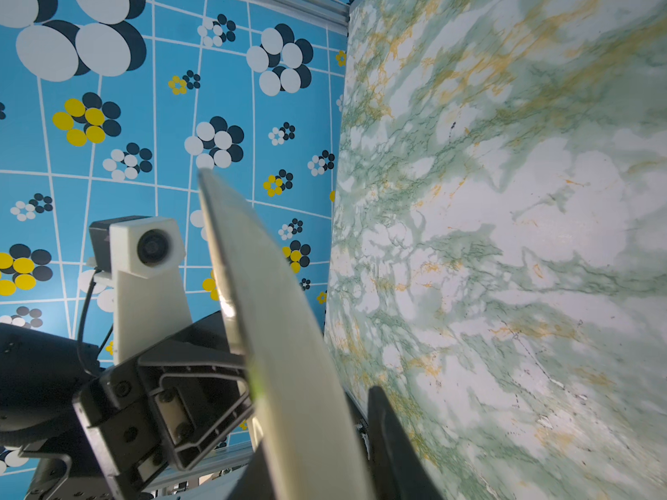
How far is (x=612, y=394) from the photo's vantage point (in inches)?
7.92

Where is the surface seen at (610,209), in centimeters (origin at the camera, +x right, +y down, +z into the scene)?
(19.4, -2.6, 20.2)

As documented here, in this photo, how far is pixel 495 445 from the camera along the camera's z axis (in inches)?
10.83

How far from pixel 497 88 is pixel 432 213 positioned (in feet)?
0.434

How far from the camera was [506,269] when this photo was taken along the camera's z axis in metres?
0.266

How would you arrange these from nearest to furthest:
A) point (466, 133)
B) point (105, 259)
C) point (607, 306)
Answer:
point (105, 259), point (607, 306), point (466, 133)

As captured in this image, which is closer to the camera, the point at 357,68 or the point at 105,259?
the point at 105,259

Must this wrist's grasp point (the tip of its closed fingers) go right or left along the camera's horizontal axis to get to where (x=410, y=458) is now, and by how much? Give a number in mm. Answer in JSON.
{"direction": "right", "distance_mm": 21}

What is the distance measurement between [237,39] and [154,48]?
15.1cm

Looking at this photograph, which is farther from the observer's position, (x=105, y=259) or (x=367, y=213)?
(x=367, y=213)

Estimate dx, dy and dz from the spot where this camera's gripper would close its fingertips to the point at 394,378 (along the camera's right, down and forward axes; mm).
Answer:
(89, 122, 311)

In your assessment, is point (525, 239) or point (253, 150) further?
point (253, 150)

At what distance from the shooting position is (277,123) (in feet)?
1.963

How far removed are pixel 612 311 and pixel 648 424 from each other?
0.066 m

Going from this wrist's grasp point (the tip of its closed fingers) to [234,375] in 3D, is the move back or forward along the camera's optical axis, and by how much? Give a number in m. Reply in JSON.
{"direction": "forward", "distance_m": 0.042}

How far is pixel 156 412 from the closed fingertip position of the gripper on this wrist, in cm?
11.7

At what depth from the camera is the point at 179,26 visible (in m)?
0.497

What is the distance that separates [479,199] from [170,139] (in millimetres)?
541

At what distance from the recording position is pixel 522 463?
252 mm

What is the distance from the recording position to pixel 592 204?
0.211 m

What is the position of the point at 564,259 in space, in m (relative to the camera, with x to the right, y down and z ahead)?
(0.181, 0.007, 0.227)

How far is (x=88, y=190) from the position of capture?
1.609ft

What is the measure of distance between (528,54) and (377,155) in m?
0.224

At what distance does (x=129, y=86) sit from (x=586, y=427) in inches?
28.85

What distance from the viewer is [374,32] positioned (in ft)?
1.521

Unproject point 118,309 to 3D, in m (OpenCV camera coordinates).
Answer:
(-0.123, 0.032, 0.156)

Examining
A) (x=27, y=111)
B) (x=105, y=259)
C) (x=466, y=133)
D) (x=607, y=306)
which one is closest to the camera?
(x=105, y=259)
